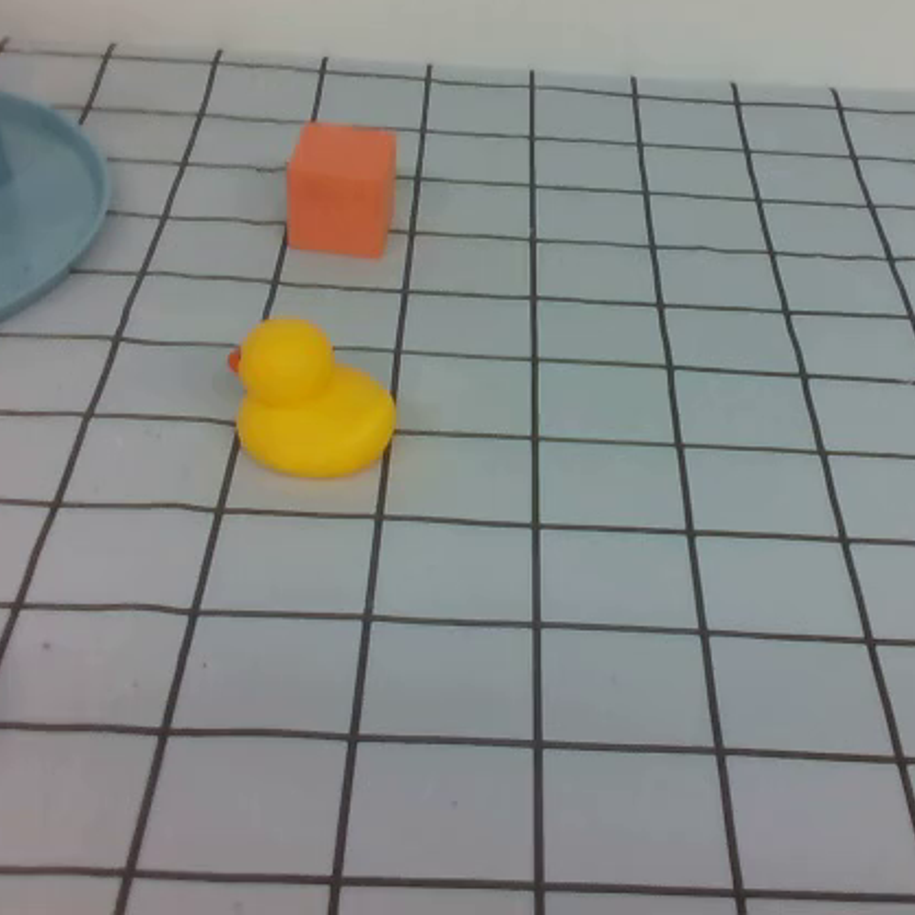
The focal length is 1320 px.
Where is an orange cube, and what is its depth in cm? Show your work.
Position in the image: (342, 165)
Edge pixels: (332, 250), (347, 124)
Apparent size = √((347 - 332)² + (250 - 124)²) = 127 px
True size ≈ 4.8 cm
Depth = focal length × true size / apparent size = 1320 × 4.8 / 127 = 49.9 cm
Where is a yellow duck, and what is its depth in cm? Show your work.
Position in the image: (314, 417)
Edge pixels: (238, 349), (364, 465)
Apparent size = √((364 - 238)² + (465 - 349)²) = 171 px
True size ≈ 5.2 cm
Depth = focal length × true size / apparent size = 1320 × 5.2 / 171 = 40.1 cm
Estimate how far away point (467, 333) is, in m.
0.472
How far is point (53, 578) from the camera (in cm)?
37.4
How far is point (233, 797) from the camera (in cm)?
32.8
